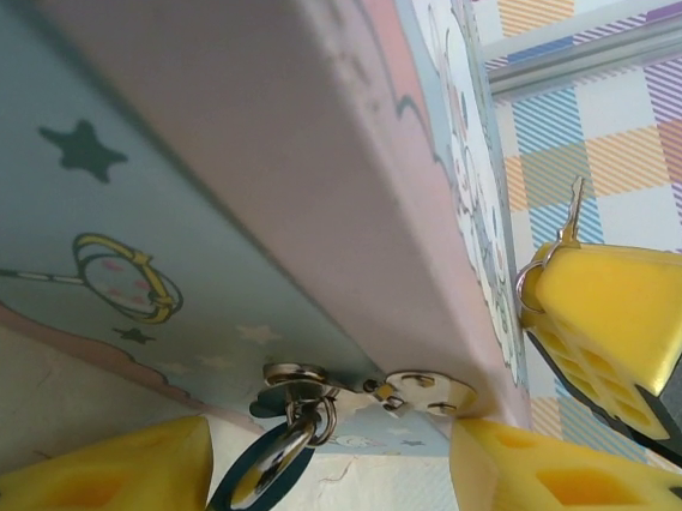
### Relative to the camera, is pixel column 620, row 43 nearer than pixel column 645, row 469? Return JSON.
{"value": false}

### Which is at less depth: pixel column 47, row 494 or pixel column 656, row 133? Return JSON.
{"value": "pixel column 47, row 494"}

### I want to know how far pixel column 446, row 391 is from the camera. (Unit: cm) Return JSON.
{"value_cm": 7.9}

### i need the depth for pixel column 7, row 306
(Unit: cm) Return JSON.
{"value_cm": 7.0}

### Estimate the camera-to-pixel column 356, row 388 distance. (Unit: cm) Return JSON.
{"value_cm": 8.2}

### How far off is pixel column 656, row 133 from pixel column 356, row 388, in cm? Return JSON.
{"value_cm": 73.5}

